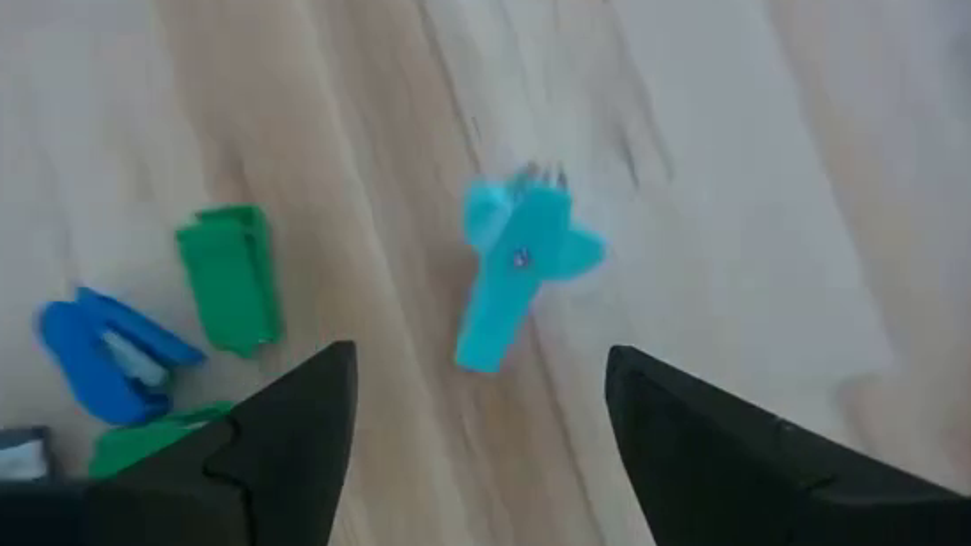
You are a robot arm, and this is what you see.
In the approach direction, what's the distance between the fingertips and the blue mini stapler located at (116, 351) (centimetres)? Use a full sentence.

Along the tool axis, the blue mini stapler located at (116, 351) sits beyond the tool tip by 3.9 cm.

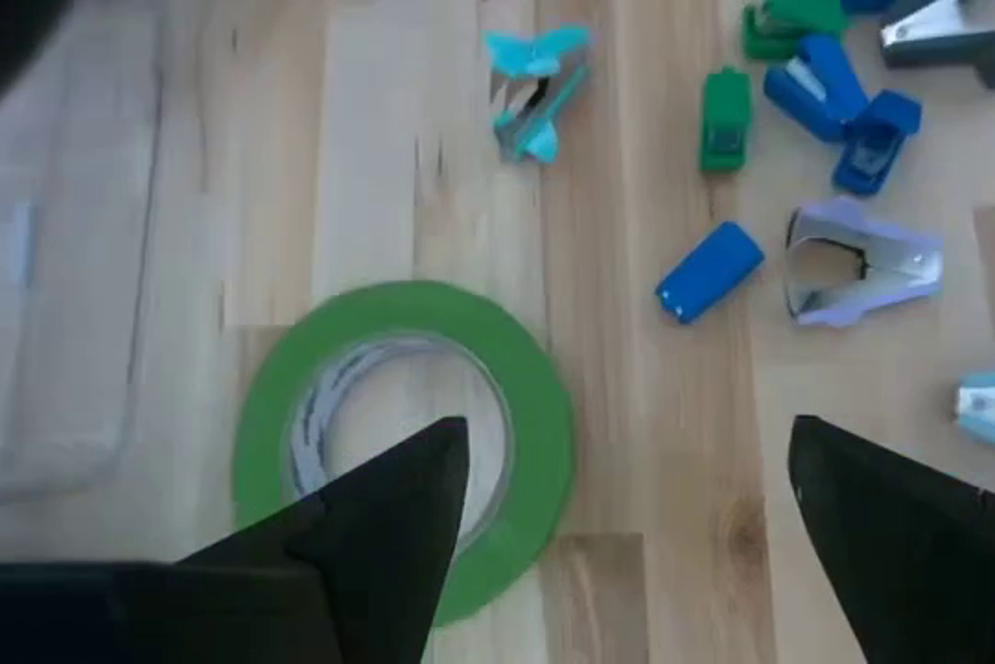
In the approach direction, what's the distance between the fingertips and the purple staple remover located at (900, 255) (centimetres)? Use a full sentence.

Along the tool axis, the purple staple remover located at (900, 255) sits beyond the tool tip by 11.4 cm.

